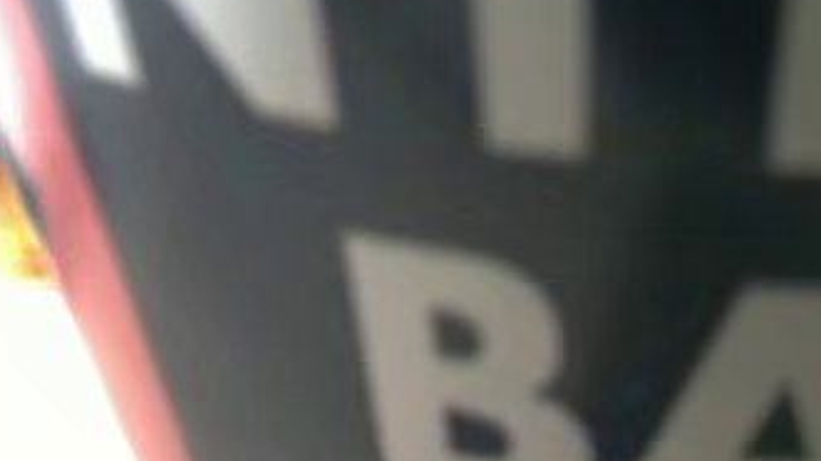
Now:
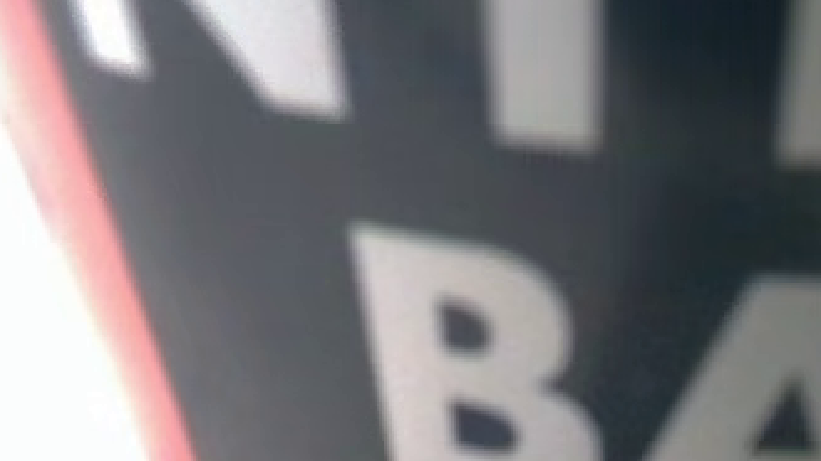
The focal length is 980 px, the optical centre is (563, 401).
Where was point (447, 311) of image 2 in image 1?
moved
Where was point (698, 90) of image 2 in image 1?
moved
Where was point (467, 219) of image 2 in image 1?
moved
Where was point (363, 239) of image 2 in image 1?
moved
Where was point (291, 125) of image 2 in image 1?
moved
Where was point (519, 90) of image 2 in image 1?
moved
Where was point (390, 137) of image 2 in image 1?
moved
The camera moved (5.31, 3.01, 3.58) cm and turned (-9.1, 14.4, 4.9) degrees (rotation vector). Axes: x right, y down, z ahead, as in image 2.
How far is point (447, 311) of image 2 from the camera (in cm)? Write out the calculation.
Same point in image 1: it moved, so can't triangulate
Depth by eye ≈ 4.5 cm
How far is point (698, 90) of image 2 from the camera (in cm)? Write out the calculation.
Same point in image 1: it moved, so can't triangulate
Depth by eye ≈ 3.8 cm
